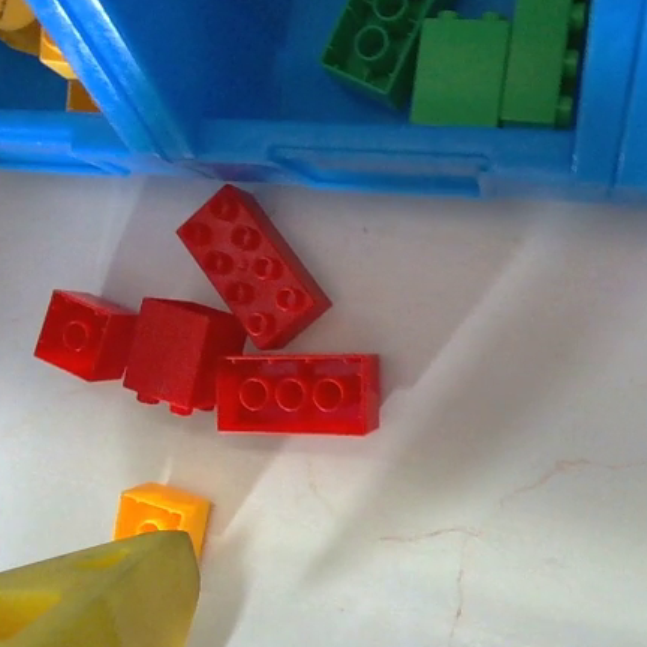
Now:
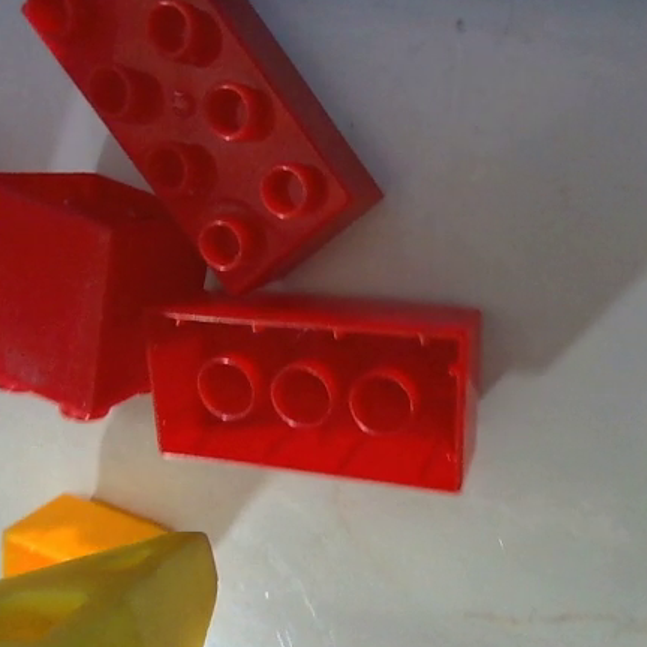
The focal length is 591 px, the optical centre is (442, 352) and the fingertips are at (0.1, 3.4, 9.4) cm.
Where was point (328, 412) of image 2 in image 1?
[303, 402]
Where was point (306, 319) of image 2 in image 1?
[293, 356]
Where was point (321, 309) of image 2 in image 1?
[301, 352]
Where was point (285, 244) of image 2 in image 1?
[285, 323]
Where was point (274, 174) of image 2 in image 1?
[281, 292]
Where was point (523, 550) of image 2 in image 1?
[410, 490]
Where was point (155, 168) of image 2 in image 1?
[227, 293]
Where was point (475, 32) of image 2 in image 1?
[371, 232]
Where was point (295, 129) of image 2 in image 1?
[291, 274]
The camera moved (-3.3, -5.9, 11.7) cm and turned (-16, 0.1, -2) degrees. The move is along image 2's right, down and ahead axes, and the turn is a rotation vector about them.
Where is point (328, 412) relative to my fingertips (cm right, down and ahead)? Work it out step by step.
In image 1: (303, 402)
Lens distortion: small
Corrected for the turn = (303, 402) rotated by (16, -0.1, 2) degrees = (301, 230)
Disparity in y = 230 - 412 = -182 px
Pixels from centre = 230 - 352 = -122 px
Depth = (focal length × move down - pixels from centre × move ahead) / disparity = (591 × (-5.9) - (-122) × 11.7) / (-182) = (-3486.9 - (-1427.4)) / (-182) = -2059.5 / (-182) = 11.3 cm
Right of the camera = (x - centre x) × depth / focal length = (328 - 442) × 11.3 / 591 = -2.2 cm
Down from the camera = (y - centre y) × depth / focal length = (412 - 352) × 11.3 / 591 = 1.1 cm
Offset = (right, down, depth) - fingertips = (-2.2, 1.1, 11.3) - (0.1, 3.4, 9.4) = (-2.3, -2.3, 1.9) cm
Would the fingertips close on that exact spot? no
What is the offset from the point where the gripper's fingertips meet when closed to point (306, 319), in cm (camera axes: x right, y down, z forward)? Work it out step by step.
In image 1: (293, 356)
Lens distortion: small
Corrected for the turn = (293, 356) rotated by (16, -0.1, 2) degrees = (289, 181)
Disparity in y = 181 - 319 = -138 px
Pixels from centre = 181 - 352 = -171 px
Depth = (focal length × move down - pixels from centre × move ahead) / disparity = (591 × (-5.9) - (-171) × 11.7) / (-138) = (-3486.9 - (-2000.7)) / (-138) = -1486.2 / (-138) = 10.8 cm
Right of the camera = (x - centre x) × depth / focal length = (306 - 442) × 10.8 / 591 = -2.5 cm
Down from the camera = (y - centre y) × depth / focal length = (319 - 352) × 10.8 / 591 = -0.6 cm
Offset = (right, down, depth) - fingertips = (-2.5, -0.6, 10.8) - (0.1, 3.4, 9.4) = (-2.6, -4.0, 1.4) cm
Would the fingertips close on that exact spot? no
